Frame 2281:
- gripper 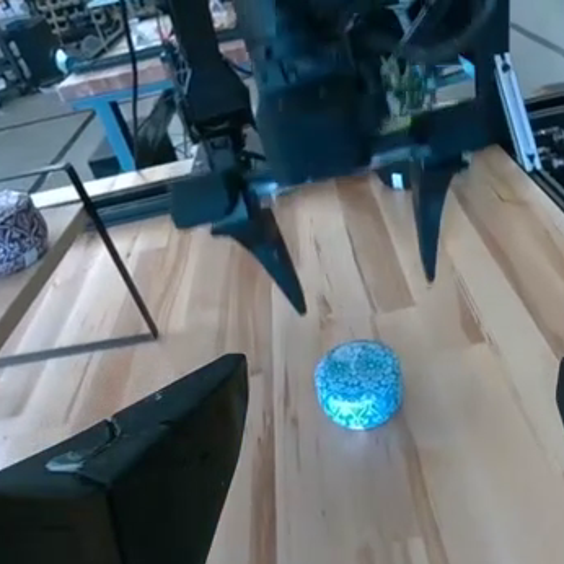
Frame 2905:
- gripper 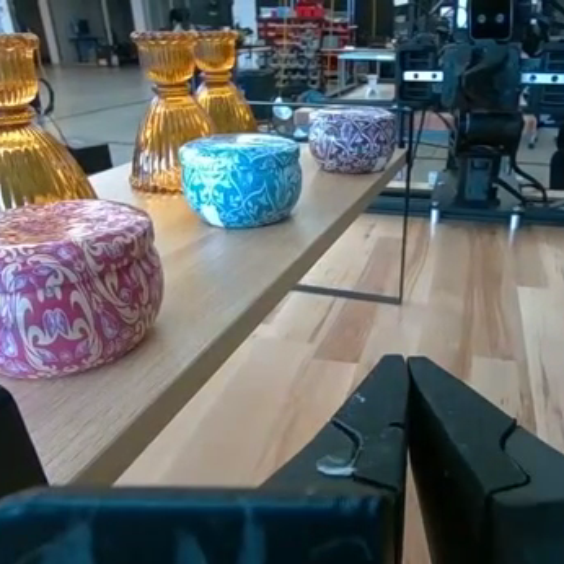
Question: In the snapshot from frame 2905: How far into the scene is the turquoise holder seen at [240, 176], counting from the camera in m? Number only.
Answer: 0.263

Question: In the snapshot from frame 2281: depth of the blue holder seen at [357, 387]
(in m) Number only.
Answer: 0.367

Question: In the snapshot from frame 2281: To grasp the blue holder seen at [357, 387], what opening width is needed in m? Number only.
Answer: 0.061

